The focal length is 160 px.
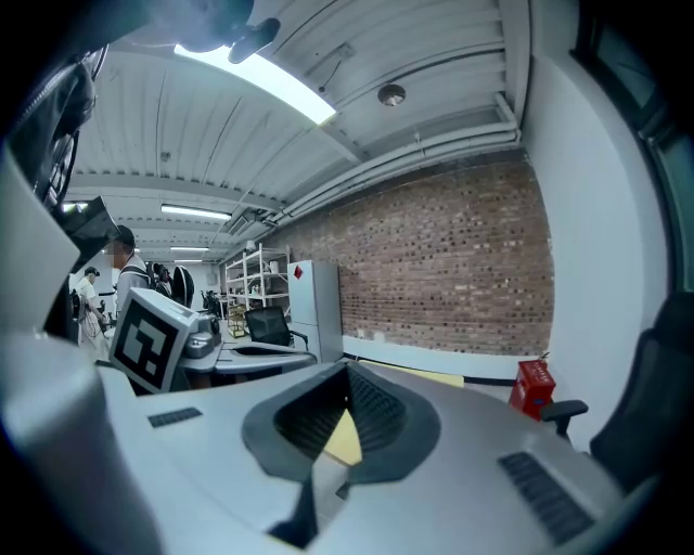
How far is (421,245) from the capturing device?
172.3 centimetres

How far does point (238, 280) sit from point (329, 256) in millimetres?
2433

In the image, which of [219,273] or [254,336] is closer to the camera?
[254,336]

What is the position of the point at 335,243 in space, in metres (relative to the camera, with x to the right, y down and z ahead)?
(-0.208, -0.542, 2.438)

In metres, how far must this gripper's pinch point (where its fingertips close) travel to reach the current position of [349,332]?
2.37

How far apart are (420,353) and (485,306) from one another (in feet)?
2.96

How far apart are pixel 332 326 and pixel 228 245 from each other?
455.1cm

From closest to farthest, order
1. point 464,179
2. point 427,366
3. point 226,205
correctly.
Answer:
1. point 464,179
2. point 427,366
3. point 226,205

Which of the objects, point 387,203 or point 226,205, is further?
point 226,205

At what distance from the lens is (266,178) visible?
2.07m

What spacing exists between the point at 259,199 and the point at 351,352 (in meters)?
2.96

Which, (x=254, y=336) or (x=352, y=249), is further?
(x=352, y=249)

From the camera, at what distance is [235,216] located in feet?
9.91

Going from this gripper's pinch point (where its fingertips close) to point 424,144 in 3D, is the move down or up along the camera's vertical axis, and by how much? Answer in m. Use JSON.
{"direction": "up", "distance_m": 1.336}

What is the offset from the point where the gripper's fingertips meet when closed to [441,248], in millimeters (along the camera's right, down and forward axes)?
(992, -377, 1491)

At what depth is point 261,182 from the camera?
7.080 ft

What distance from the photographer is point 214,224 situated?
3.23 metres

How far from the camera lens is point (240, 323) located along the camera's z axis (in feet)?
11.45

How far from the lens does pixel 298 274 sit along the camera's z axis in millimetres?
2060

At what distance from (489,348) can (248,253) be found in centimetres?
478.5

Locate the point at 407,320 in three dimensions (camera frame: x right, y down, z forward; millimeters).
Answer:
(688, 492, 1862)

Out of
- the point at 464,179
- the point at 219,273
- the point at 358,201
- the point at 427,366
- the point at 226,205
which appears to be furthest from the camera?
the point at 219,273

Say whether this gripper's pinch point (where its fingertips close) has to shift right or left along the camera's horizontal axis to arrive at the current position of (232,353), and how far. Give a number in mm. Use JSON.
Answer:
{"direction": "left", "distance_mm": 108}

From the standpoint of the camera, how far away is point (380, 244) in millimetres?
2020

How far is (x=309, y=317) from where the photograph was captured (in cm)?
201.5

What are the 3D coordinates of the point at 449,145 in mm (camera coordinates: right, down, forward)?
(971, -1296, 1180)

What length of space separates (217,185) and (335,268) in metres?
2.27
